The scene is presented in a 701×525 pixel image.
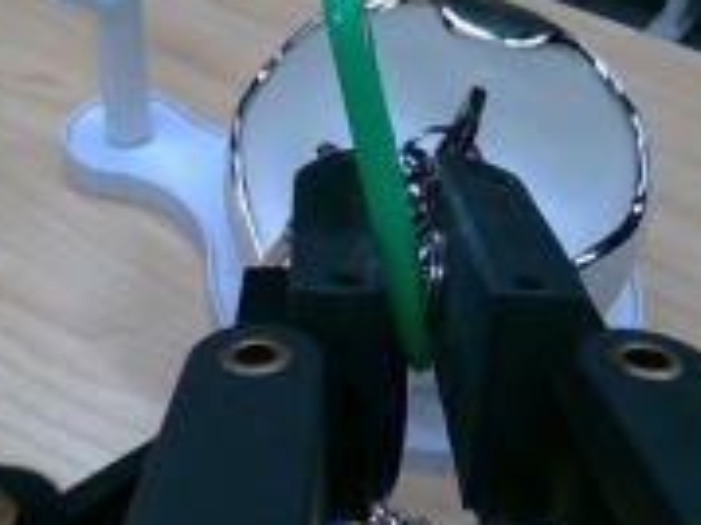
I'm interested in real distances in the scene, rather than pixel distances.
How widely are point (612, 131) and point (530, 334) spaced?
210 millimetres

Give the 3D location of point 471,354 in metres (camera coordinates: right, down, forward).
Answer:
(0.012, 0.009, 0.083)

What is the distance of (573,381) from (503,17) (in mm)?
218

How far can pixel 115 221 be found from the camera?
1.170ft

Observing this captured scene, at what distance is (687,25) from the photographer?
5.262ft

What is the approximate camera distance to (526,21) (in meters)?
0.269

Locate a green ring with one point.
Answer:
[358,99]

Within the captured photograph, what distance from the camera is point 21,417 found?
29.2cm

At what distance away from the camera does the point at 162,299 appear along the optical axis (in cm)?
33.0

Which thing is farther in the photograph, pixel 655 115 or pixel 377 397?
pixel 655 115

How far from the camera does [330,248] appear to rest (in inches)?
3.39

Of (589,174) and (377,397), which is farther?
(589,174)

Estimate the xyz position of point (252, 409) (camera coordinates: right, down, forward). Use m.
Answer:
(-0.008, 0.011, 0.066)

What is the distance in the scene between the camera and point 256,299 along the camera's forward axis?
89 millimetres

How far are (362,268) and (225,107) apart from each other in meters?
0.347

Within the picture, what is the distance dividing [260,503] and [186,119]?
0.345 meters

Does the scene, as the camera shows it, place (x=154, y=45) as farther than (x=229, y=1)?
No

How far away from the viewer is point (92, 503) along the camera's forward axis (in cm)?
6.6
